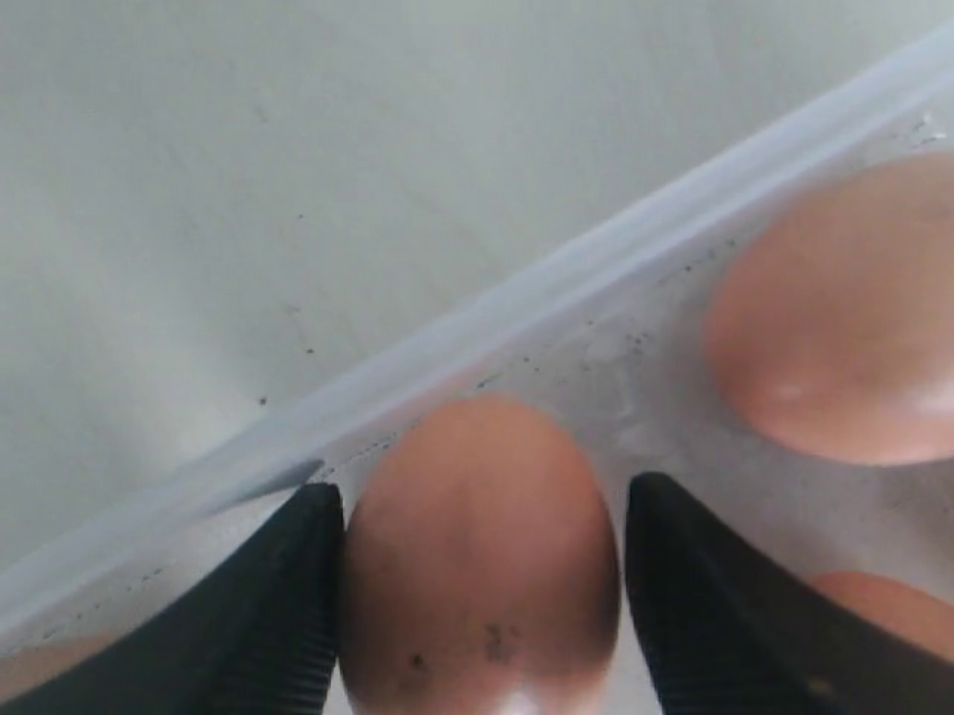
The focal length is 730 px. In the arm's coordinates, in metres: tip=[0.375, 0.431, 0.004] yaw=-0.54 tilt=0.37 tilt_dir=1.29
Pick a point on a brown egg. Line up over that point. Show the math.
Brown egg: pixel (482, 589)
Going straight down, the gripper lands at: (484, 535)
Offset right in the image ≈ 0.002 m
Offset up in the image ≈ 0.000 m
Image right, in the arm's axes = (cos(yaw), sin(yaw)) = (cos(-0.54), sin(-0.54)) = (0.858, -0.514)
Image up, in the arm's axes = (-sin(yaw), cos(yaw)) = (0.514, 0.858)
Move = offset right × image right + offset up × image up = 0.002 × (0.858, -0.514) + 0.000 × (0.514, 0.858) = (0.002, -0.001) m
Goal = tip + move = (0.375, 0.431) + (0.002, -0.001) = (0.377, 0.430) m
Length of the move = √(0.002² + (-0.001)²) = 0.002 m
Lined up to begin with (within 0.02 m)? 0.002 < 0.02, so yes
